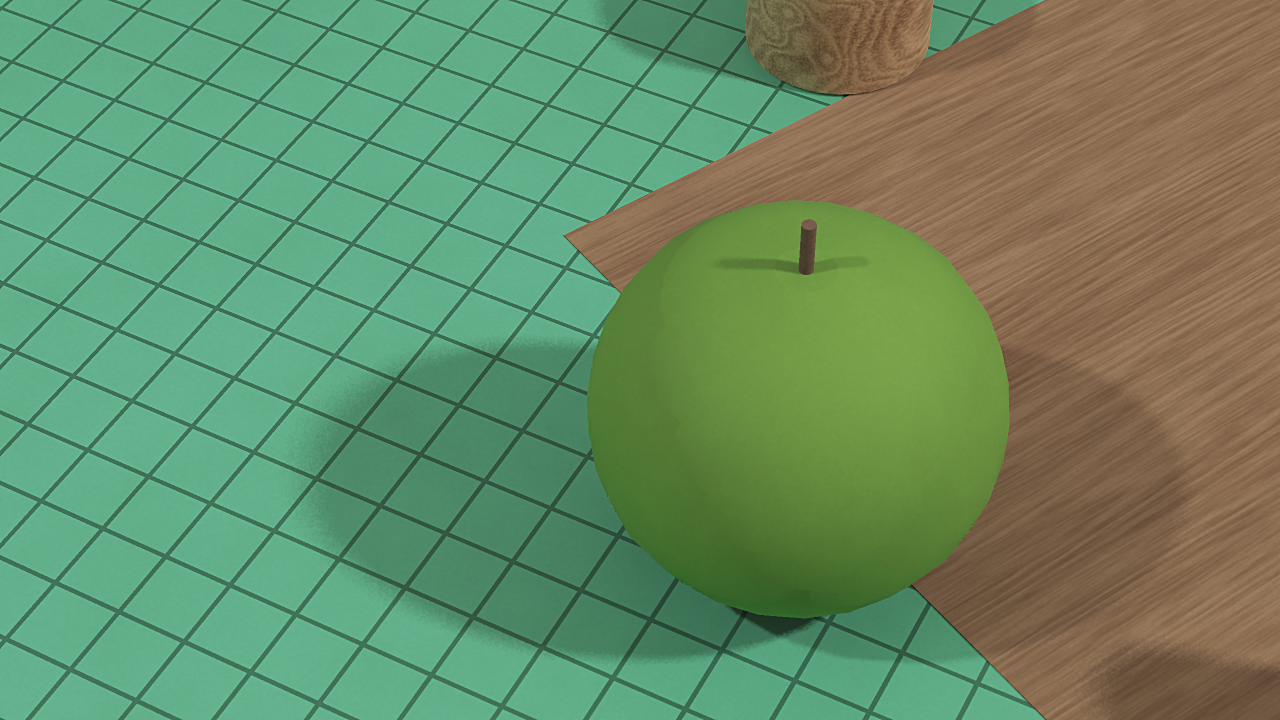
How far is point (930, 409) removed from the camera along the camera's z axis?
376mm

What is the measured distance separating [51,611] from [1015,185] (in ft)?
0.707

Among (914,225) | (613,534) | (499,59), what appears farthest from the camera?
(499,59)

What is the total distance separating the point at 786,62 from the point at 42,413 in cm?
17.6

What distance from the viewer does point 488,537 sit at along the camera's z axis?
0.430 m

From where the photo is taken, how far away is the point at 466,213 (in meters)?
0.490

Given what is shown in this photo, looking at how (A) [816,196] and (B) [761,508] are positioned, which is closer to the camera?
(B) [761,508]

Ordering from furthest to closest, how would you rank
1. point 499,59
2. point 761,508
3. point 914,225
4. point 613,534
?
point 499,59
point 914,225
point 613,534
point 761,508

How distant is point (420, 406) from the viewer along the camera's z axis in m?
0.453

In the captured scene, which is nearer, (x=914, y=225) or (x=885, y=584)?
(x=885, y=584)

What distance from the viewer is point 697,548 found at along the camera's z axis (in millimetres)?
384

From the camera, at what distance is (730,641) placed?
0.414m

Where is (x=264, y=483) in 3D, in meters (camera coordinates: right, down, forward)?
(-0.070, 0.023, 0.439)

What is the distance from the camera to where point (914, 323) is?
379 millimetres

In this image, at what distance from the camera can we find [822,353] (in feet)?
1.223

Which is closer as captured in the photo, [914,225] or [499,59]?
[914,225]

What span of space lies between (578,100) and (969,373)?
0.159m

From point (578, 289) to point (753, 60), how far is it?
0.267 ft

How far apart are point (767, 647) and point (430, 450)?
0.078 metres

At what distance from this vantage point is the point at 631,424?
384 mm

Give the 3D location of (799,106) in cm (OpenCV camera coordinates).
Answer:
(3.5, -5.5, 51.2)

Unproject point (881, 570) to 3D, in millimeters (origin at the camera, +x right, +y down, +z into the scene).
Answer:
(40, 35, 385)

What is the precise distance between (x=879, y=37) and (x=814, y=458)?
16.0 centimetres
